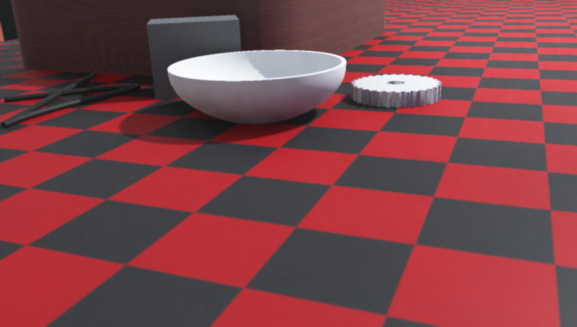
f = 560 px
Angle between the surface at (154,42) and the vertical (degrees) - 0 degrees
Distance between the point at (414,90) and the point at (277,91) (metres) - 0.089 m
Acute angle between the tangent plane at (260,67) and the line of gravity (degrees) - 25 degrees
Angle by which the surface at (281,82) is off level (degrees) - 87 degrees
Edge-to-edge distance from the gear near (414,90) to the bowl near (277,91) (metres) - 0.014 m
